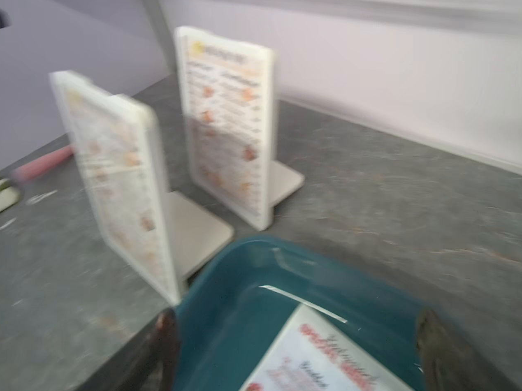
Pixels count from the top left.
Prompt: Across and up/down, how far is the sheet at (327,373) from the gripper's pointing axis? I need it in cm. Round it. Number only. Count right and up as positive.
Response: 3, -19

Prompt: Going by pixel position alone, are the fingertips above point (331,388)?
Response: yes

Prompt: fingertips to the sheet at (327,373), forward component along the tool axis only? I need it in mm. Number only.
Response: 91

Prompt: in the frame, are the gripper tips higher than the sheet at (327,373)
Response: yes

